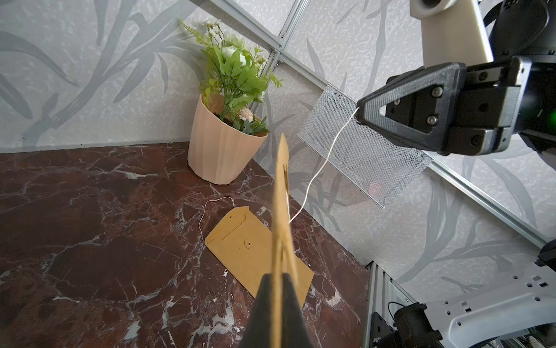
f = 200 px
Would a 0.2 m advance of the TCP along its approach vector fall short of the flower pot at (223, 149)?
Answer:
Yes
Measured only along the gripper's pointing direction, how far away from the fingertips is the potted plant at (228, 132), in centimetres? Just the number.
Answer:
39.0
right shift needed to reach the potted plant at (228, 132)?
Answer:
No
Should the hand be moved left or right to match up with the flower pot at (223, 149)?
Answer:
left
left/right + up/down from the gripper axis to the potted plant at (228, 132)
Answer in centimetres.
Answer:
11.3 to the left, 4.0 down
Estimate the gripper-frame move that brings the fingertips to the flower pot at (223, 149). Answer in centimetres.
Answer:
13.4 to the left, 8.2 down, 39.8 forward
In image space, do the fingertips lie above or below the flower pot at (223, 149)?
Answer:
Below
